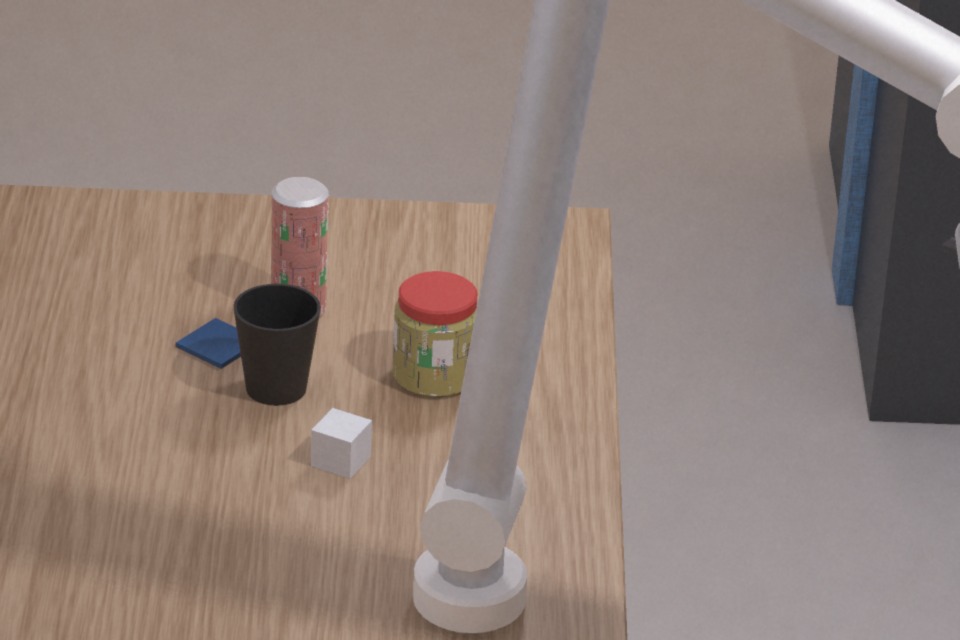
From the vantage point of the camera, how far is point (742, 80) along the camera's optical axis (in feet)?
17.75

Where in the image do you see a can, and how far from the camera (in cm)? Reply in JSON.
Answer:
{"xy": [300, 235], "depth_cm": 327.2}

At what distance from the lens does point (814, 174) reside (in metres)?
5.18

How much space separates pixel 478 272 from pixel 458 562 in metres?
0.57

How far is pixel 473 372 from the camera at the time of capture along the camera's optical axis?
111.22 inches

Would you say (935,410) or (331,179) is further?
(331,179)

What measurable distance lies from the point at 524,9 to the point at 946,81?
9.982 ft

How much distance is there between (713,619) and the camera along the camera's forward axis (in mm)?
4265

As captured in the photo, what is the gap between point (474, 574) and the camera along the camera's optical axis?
2.92m

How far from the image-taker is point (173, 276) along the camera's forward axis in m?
3.39

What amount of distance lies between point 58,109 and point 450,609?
2.47 meters

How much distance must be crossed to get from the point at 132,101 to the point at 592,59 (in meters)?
2.69

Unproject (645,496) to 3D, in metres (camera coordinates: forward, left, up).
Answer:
(4.475, -0.211, -0.225)

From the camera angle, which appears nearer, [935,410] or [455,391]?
[455,391]

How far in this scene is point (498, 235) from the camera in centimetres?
275.2

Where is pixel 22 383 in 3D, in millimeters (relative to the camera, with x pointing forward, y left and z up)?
(3225, 420, -58)

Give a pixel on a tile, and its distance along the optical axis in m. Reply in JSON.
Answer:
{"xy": [212, 343], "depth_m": 3.283}

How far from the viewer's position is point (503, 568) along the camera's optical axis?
2948 mm

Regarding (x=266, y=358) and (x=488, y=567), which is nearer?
(x=488, y=567)
